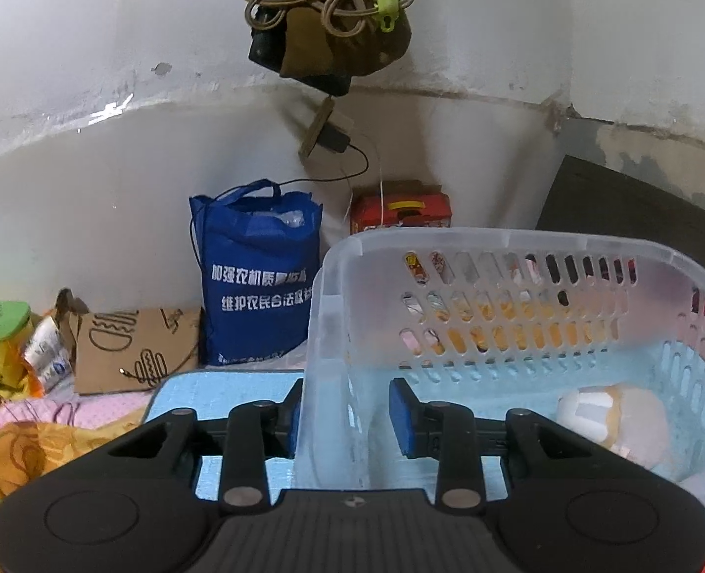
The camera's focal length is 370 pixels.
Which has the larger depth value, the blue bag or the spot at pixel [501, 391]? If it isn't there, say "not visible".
the blue bag
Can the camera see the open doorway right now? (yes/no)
no
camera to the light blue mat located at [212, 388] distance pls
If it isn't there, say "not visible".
~0.283 meters
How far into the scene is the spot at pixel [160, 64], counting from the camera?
~0.566 meters
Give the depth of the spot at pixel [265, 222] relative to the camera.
~0.679 meters
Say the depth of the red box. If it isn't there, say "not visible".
~0.897 meters
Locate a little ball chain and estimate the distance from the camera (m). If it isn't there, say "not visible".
not visible
